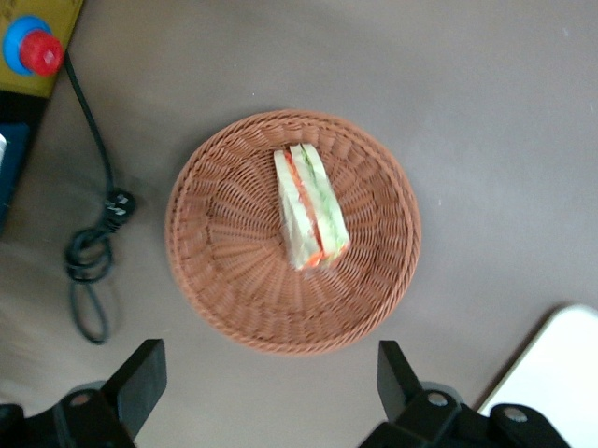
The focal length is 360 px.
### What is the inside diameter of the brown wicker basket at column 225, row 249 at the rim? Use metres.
0.273

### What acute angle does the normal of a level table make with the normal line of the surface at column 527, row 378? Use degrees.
2

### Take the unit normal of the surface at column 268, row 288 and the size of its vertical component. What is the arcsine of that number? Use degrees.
86

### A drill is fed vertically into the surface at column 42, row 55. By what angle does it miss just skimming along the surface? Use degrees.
5

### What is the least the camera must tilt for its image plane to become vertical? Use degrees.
77

